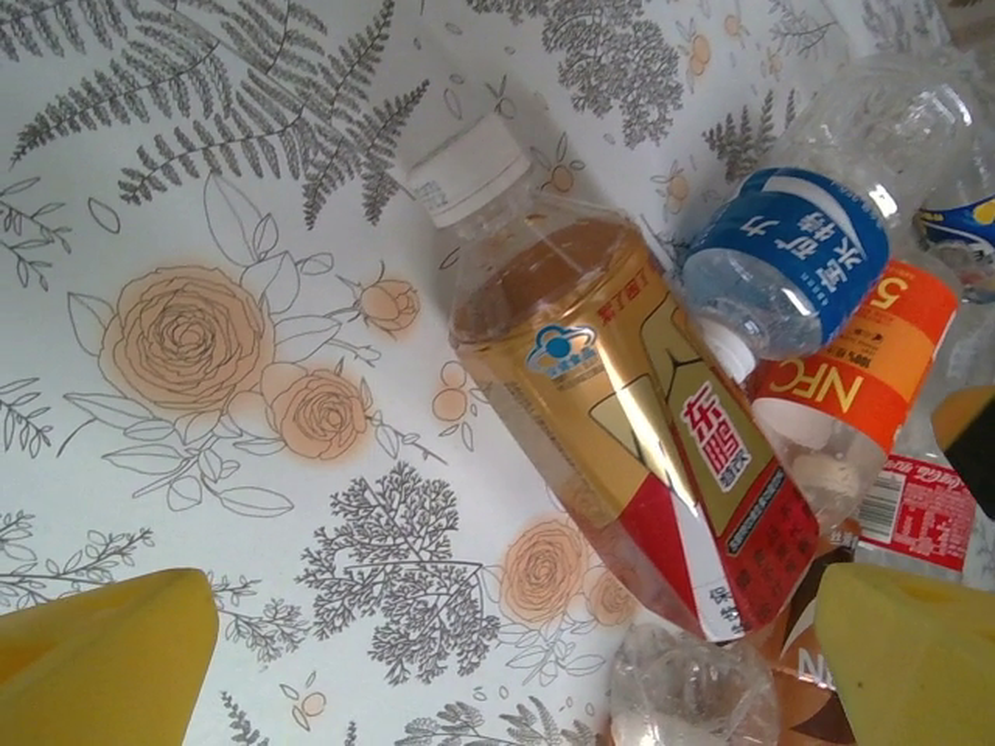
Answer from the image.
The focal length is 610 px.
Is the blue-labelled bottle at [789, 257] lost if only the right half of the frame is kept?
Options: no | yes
no
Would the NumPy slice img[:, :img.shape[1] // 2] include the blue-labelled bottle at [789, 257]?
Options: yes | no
no
